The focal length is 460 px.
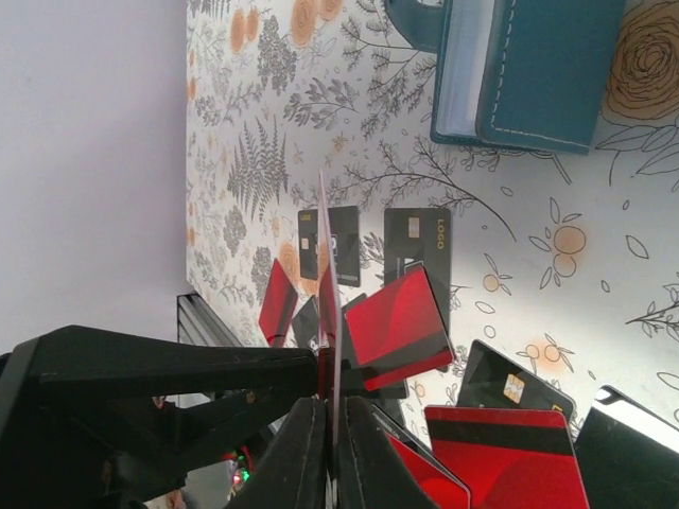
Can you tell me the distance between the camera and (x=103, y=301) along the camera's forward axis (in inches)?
26.72

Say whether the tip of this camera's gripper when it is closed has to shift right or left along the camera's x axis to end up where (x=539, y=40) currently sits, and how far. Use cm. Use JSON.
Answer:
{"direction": "right", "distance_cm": 5.5}

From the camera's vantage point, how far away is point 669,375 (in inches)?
5.94

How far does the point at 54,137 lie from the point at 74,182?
2.50 inches

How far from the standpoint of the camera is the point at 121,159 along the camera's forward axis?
63.9cm

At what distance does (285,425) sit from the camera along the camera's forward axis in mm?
77

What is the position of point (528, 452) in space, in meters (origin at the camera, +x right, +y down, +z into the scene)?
(0.082, 0.086, 0.197)

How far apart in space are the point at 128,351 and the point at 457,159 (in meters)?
0.168

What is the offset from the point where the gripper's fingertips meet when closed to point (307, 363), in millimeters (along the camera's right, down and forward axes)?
(-9, -3, 37)

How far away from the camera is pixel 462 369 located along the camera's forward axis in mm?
229

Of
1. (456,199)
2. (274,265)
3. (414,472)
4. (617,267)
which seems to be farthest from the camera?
(274,265)

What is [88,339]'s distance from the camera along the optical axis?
0.131 metres

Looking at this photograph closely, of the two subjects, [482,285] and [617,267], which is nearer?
[617,267]

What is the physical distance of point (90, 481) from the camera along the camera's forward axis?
5.37 inches

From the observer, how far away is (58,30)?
56.4 centimetres

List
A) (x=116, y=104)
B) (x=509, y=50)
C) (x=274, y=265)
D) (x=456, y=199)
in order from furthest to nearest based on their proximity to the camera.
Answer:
(x=116, y=104) > (x=274, y=265) > (x=456, y=199) > (x=509, y=50)

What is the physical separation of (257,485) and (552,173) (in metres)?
0.167

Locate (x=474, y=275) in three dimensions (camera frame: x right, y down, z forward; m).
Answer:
(0.064, 0.010, 0.218)

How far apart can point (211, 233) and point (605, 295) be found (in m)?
0.485

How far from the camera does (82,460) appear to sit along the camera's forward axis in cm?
13.4

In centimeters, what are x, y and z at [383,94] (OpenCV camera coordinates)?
(2.5, -9.3, 26.8)

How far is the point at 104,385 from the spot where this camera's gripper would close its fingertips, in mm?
71

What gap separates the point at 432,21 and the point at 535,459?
0.204 metres

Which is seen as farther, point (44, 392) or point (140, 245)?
point (140, 245)

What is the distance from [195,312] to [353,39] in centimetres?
49.5

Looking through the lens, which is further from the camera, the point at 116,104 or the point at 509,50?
the point at 116,104

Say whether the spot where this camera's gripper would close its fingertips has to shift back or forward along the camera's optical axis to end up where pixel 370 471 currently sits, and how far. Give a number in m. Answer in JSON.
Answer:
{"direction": "back", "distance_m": 0.033}
